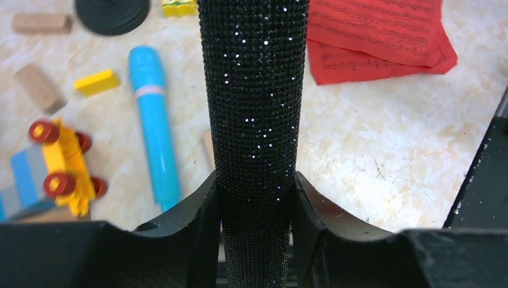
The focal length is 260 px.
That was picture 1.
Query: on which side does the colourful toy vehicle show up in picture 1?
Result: Left
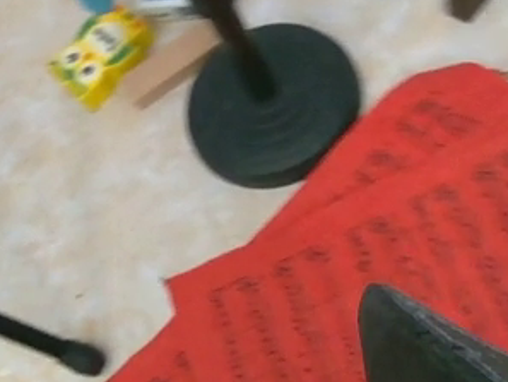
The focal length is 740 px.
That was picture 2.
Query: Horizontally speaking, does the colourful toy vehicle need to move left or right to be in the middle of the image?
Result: Right
